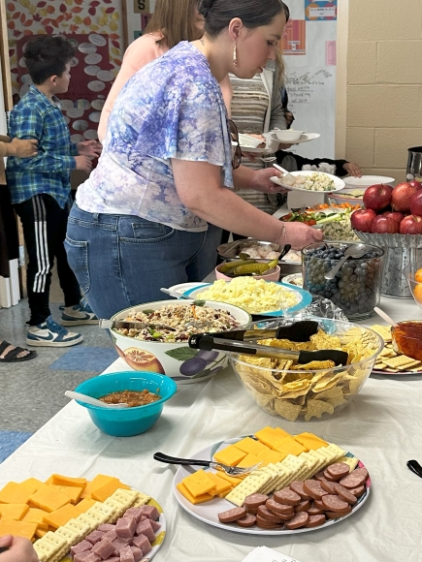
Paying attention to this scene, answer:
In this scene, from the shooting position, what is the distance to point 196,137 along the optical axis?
182 centimetres

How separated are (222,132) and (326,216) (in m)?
0.76

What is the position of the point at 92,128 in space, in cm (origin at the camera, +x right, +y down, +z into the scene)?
(-114, -150, 793)

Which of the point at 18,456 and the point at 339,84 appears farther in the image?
the point at 339,84

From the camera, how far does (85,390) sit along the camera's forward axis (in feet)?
4.43

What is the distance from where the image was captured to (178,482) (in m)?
1.12

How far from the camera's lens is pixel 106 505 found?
104 cm

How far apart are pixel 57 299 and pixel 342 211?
10.1ft

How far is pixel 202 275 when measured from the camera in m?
2.31

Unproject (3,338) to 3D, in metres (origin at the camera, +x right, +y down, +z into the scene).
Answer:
(-1.10, 0.31, 4.42)

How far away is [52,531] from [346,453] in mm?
414

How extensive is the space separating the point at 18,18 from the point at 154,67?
6.53 metres

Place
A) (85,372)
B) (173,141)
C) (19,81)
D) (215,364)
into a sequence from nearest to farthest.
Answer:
(215,364)
(173,141)
(85,372)
(19,81)

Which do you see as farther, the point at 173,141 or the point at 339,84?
the point at 339,84

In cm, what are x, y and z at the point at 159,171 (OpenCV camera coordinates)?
(-12, -27, 199)

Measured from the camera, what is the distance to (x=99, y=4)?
7617 millimetres

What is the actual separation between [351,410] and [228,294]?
448 mm

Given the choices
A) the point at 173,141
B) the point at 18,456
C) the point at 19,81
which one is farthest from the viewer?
the point at 19,81

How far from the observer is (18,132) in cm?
418

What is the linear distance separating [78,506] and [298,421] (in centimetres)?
42

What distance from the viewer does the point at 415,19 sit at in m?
3.93

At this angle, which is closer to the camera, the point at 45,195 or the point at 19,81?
the point at 45,195

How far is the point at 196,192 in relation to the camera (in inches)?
72.4
